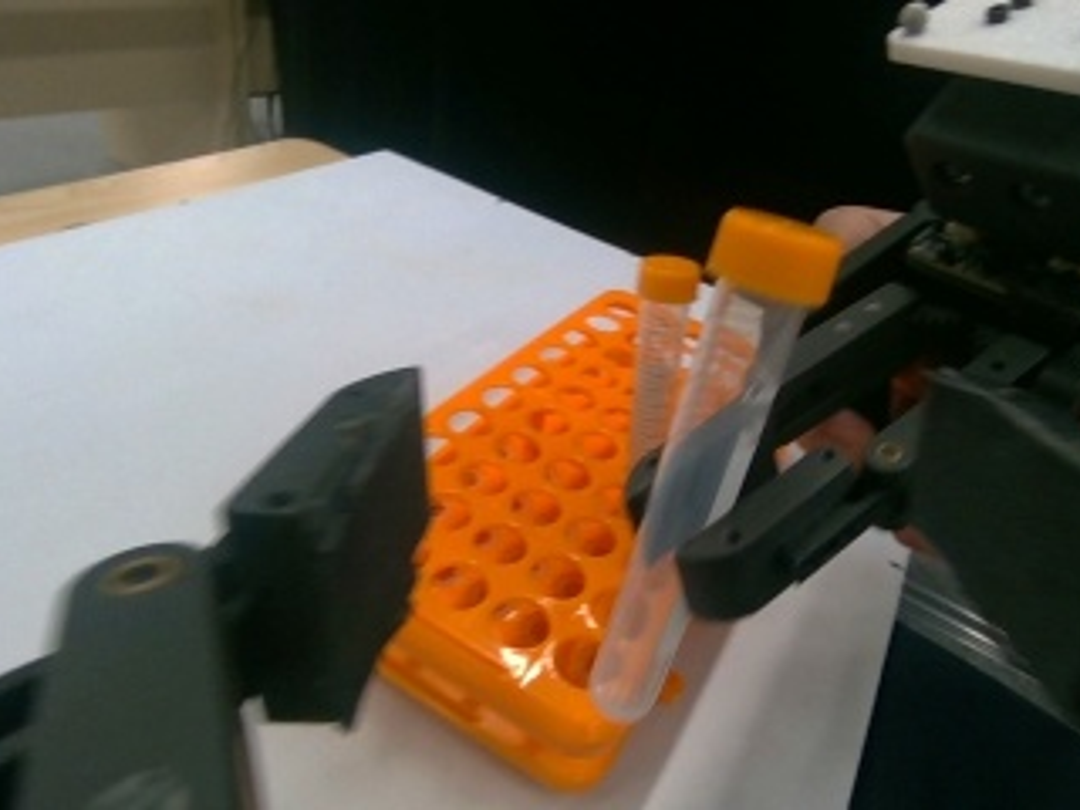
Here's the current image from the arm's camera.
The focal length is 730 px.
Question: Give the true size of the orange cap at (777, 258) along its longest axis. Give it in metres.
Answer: 0.020 metres

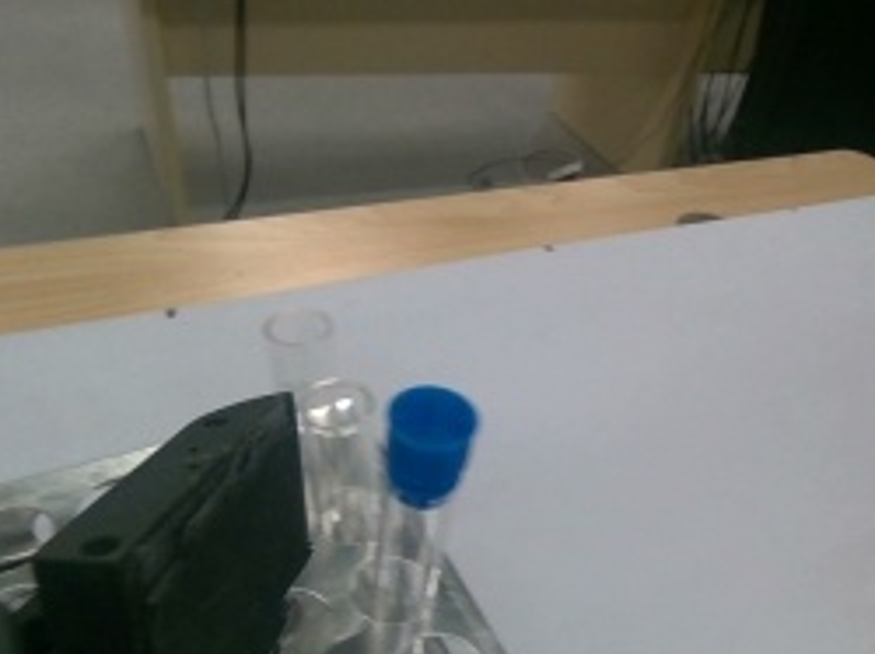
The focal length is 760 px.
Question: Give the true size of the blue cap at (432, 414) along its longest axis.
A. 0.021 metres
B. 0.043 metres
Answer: A.

